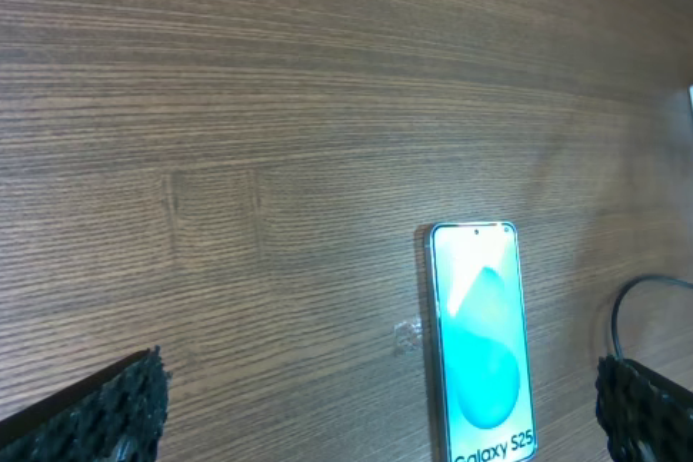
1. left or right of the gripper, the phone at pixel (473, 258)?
right
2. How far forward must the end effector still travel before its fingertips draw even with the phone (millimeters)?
166 mm
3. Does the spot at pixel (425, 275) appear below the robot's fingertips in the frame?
no
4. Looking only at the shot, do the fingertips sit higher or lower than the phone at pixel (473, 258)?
lower
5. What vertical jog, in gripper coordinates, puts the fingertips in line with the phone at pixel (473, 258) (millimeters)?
down 73 mm
